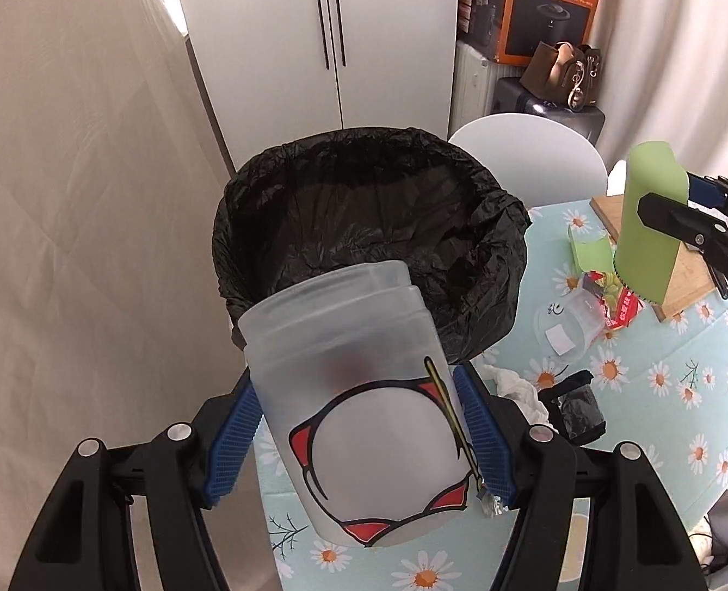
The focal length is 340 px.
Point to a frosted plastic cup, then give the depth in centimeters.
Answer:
[360,396], 7.5 centimeters

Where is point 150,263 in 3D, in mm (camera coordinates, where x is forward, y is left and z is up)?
(528, 394, 55)

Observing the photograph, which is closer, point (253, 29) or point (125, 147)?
point (125, 147)

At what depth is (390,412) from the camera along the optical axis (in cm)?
7.4

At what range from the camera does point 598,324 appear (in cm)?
34.2

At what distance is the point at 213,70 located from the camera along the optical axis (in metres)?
0.917

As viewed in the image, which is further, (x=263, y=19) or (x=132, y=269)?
(x=263, y=19)

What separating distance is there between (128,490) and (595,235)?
0.610 metres

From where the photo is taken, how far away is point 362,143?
1.040ft

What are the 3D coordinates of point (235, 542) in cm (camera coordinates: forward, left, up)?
(51.2, 26.0, -51.3)

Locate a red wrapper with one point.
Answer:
(621, 303)

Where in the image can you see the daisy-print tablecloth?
(648,417)

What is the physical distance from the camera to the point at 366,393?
0.246ft

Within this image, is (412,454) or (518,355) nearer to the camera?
(412,454)

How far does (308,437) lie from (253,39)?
126.6cm

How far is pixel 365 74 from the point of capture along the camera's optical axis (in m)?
1.093

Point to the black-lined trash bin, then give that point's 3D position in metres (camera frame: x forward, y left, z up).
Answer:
[371, 216], at (0.396, -0.009, 0.095)

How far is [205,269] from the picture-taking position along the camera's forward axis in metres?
0.797

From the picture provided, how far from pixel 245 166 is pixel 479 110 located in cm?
121.6

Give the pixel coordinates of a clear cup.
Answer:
(572, 330)

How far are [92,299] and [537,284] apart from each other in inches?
23.97

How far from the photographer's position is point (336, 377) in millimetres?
76
